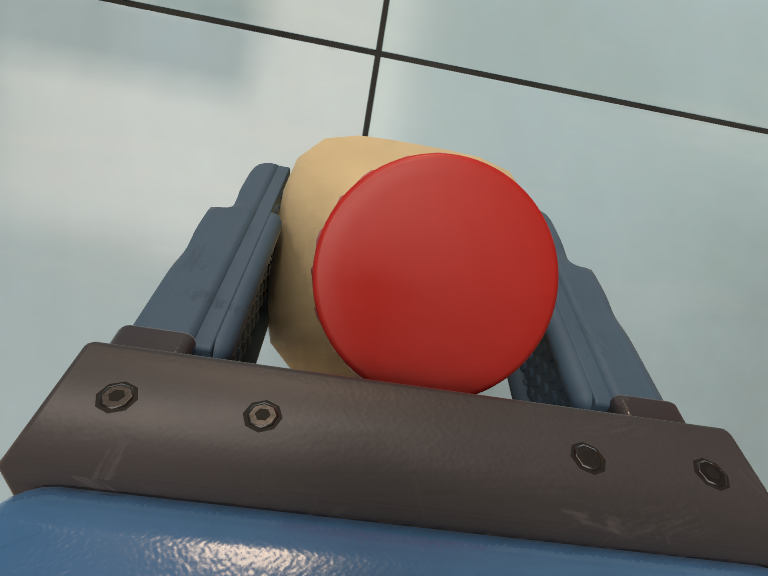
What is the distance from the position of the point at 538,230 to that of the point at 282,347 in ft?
0.237

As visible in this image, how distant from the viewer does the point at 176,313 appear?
85 mm

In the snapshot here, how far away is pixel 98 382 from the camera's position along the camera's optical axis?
61mm

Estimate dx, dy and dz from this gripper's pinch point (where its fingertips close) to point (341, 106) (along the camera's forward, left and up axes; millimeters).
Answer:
(104, 27, 77)

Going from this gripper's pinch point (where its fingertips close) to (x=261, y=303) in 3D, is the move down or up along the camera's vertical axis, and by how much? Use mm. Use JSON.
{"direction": "down", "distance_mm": 23}

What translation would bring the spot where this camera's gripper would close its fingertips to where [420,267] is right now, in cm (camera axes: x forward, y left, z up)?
(-7.8, -0.1, -1.6)

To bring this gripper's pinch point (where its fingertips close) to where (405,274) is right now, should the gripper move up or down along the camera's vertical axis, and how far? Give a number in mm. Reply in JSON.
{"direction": "down", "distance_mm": 17}

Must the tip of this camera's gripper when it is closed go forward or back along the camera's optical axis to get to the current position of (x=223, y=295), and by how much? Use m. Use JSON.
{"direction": "back", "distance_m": 0.060}

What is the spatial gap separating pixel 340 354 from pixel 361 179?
27mm

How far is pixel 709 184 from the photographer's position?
0.897ft

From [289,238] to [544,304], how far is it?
65 millimetres

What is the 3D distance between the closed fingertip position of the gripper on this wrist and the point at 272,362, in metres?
0.141

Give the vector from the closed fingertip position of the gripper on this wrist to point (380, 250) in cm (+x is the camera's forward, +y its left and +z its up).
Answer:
(-7.9, 0.5, -1.4)

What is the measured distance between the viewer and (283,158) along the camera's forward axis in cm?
25.5

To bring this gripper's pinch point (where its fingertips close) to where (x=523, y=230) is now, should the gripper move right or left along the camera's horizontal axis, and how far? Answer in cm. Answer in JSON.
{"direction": "right", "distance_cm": 1.7}

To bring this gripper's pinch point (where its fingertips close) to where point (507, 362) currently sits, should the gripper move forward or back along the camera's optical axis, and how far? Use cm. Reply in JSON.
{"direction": "back", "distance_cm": 7.6}

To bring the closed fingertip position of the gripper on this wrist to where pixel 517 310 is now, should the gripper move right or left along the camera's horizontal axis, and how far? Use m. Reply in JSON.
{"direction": "right", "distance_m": 0.017}

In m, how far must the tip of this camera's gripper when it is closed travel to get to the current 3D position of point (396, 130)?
0.125

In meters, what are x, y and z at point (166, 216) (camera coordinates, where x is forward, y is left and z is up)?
(0.253, 0.114, 0.037)

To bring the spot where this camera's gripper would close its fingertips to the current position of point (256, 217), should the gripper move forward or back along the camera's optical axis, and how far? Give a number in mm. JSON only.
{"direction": "back", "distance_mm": 36}
